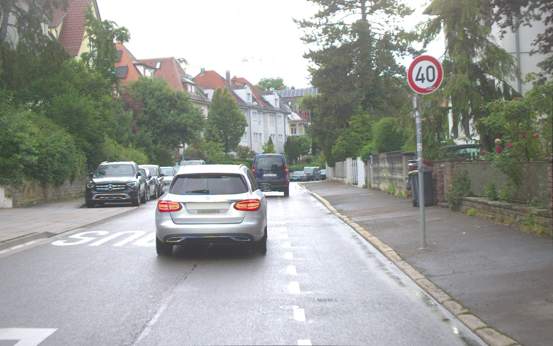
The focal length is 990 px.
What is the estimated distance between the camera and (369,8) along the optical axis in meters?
64.1

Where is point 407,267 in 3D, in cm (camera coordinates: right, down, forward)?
(178, 130, 1324)

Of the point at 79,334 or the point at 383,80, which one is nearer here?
the point at 79,334

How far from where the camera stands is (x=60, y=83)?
49.2 metres

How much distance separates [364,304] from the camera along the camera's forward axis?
402 inches

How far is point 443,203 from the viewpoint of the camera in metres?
24.7

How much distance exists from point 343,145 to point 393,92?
9.19m

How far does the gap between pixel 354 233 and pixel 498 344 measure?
1202cm

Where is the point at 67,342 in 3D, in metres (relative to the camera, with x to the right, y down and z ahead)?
(-1.71, 1.42, 8.15)

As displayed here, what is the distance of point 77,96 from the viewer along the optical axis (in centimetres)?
4524

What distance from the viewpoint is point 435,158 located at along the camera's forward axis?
25464mm

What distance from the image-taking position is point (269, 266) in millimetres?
13855

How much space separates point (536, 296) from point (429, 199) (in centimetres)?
1529

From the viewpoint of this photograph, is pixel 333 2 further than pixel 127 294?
Yes

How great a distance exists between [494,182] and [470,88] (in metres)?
4.81

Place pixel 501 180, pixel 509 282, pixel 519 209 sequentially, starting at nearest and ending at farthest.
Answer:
1. pixel 509 282
2. pixel 519 209
3. pixel 501 180

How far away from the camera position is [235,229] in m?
14.6

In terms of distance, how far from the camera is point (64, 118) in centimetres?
4589

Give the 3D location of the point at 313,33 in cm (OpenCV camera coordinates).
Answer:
(250, -873, 6366)

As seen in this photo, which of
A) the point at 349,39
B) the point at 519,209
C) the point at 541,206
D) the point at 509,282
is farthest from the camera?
the point at 349,39

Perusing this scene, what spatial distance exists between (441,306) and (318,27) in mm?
55116

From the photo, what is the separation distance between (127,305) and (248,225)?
4.54 metres

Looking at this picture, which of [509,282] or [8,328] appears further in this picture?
[509,282]
